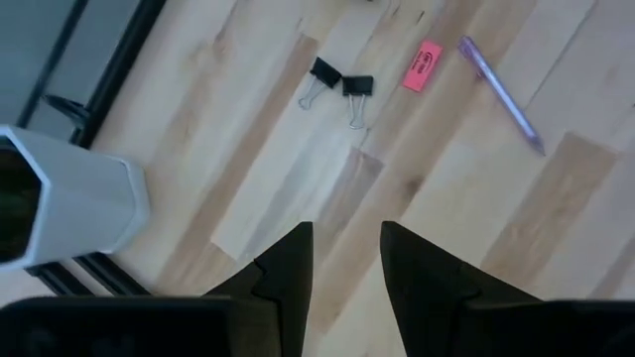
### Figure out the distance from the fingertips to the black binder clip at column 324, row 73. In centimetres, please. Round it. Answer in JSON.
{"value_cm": 29}

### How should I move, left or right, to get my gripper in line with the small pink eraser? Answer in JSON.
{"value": "right"}

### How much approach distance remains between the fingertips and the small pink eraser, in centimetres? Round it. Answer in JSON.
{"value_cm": 26}

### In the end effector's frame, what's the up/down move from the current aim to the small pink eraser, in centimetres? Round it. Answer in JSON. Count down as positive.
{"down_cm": -5}

